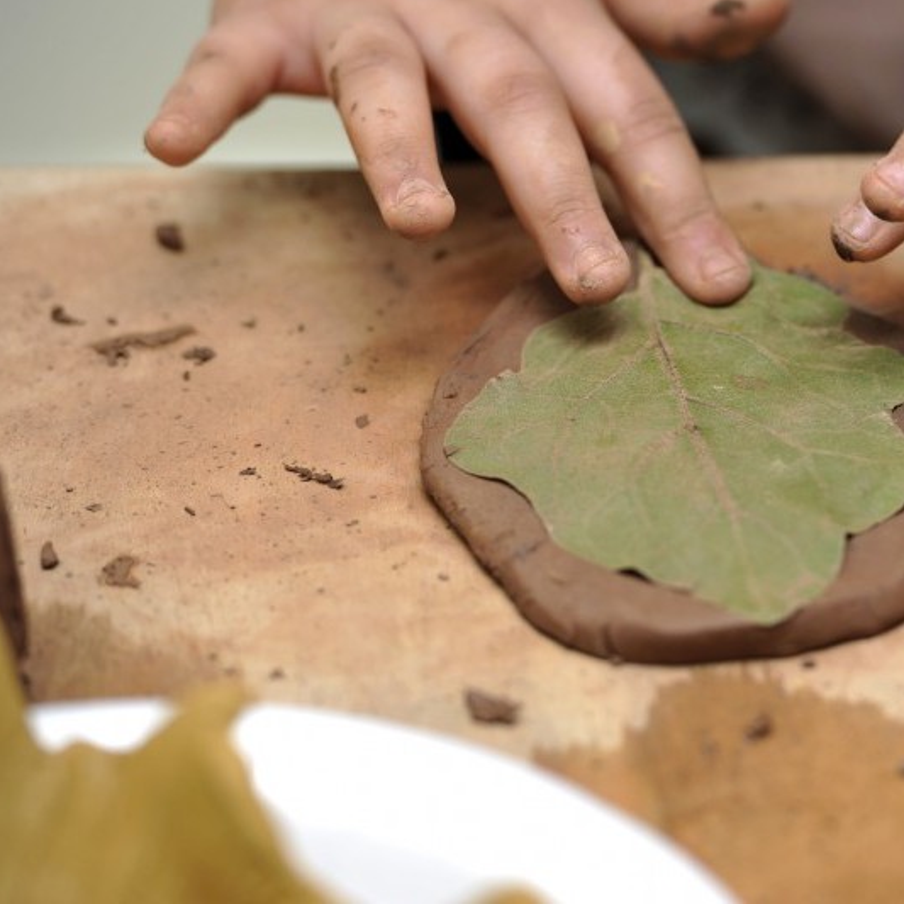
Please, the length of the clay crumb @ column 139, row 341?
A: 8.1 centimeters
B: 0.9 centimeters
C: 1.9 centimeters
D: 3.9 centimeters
C

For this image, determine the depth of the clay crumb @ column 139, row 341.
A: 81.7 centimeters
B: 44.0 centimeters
B

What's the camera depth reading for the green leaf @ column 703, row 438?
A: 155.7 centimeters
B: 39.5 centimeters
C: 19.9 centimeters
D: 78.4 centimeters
B

